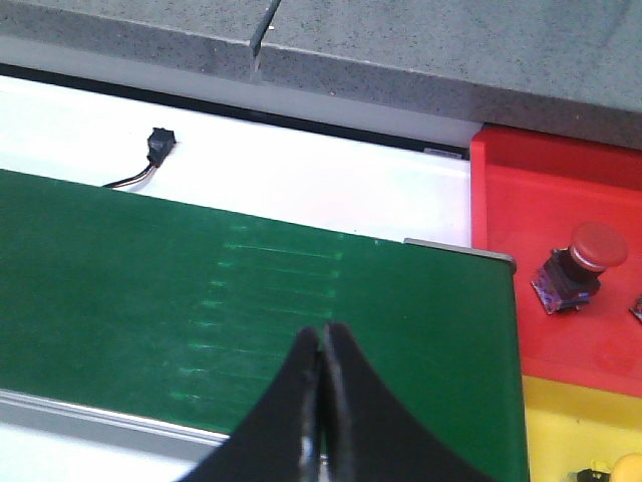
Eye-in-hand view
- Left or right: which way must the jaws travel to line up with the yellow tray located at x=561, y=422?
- My answer: right.
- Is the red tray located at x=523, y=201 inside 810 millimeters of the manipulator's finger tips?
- Yes
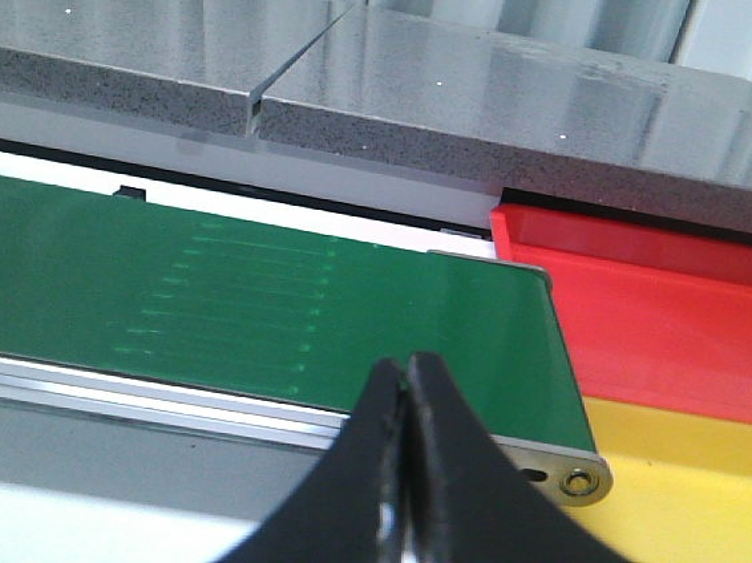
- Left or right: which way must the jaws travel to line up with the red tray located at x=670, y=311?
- My answer: right.
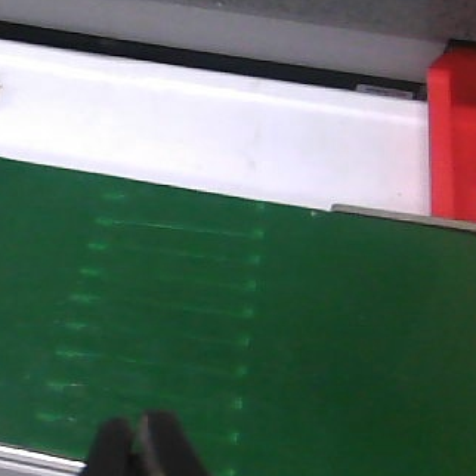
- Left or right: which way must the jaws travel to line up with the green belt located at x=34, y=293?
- My answer: left.
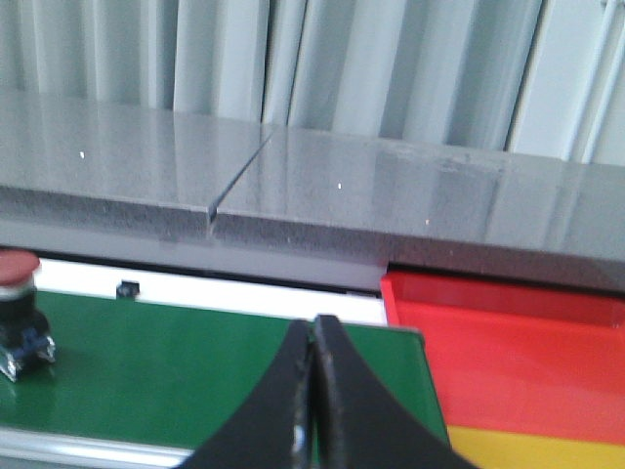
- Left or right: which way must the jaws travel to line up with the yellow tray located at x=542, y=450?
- My answer: right.
